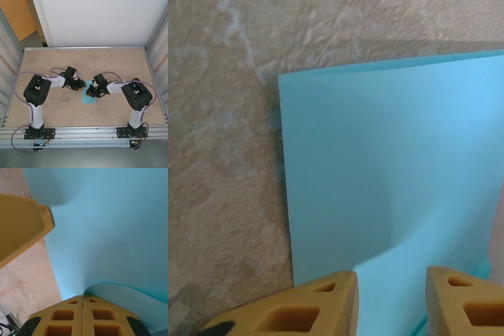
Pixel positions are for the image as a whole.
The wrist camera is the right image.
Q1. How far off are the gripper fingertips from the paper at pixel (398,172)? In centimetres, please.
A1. 3.1 cm

